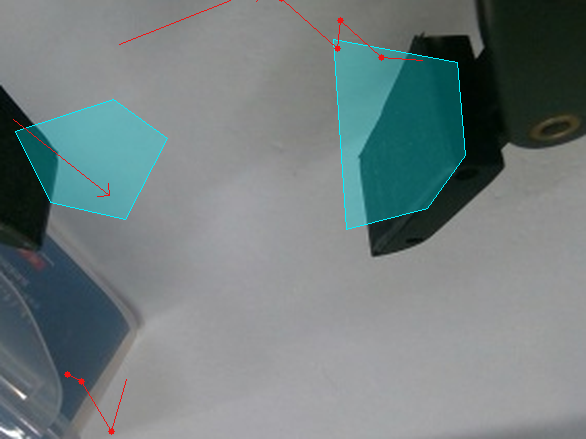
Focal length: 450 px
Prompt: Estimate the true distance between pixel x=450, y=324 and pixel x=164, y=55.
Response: Approx. 4.9 in

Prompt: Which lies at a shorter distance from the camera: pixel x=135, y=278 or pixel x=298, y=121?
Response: Pixel x=298, y=121

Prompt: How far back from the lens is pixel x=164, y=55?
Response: Approx. 4.9 in

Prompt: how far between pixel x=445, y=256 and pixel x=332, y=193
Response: Approx. 1.6 in

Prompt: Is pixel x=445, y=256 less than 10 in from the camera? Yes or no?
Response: Yes

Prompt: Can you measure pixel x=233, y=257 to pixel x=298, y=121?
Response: Approx. 2.2 in

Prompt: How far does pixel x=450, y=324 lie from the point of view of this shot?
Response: Approx. 6.2 in

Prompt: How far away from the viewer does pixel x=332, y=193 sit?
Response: Approx. 5.5 in

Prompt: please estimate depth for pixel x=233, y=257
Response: Approx. 6.3 in

